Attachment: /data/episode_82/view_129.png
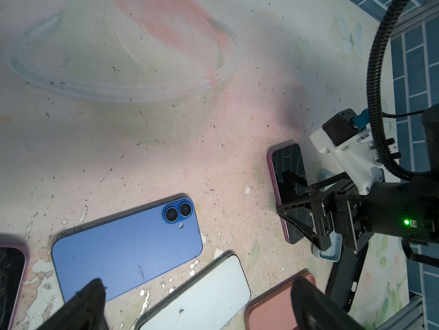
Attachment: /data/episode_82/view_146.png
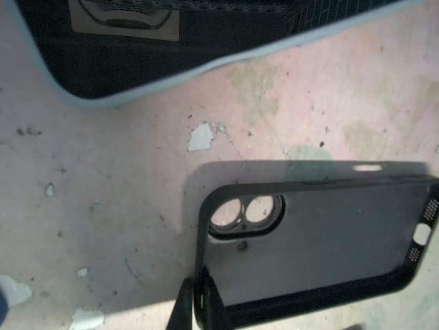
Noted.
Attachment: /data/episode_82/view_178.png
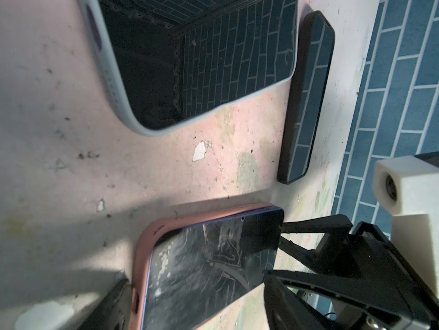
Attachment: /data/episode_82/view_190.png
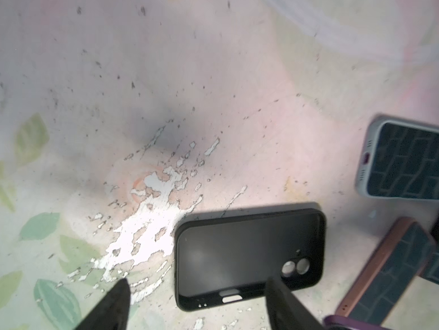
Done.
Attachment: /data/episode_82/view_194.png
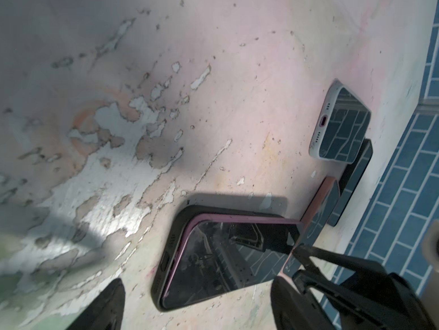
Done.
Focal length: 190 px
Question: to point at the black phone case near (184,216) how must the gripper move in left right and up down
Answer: 6 mm to the left and 10 mm up in the gripper's frame.

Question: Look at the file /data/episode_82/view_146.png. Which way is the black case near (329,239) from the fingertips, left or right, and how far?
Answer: Best guess: 78 mm to the right.

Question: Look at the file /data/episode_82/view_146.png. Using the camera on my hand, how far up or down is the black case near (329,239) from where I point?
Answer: Nudge it 7 mm up.

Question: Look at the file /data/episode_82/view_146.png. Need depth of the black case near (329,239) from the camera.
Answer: Around 111 mm.

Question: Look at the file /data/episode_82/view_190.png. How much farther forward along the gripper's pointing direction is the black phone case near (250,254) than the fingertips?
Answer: It's 69 mm.

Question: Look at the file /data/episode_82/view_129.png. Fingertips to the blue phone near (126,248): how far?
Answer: Distance is 130 mm.

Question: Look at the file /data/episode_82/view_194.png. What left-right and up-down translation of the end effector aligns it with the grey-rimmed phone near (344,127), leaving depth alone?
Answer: Translate 181 mm to the right and 33 mm up.

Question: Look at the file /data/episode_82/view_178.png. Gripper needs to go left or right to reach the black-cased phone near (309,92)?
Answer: For the black-cased phone near (309,92), it's right.

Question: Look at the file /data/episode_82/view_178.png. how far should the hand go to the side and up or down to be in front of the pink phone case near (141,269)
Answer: 26 mm to the left and 9 mm up.

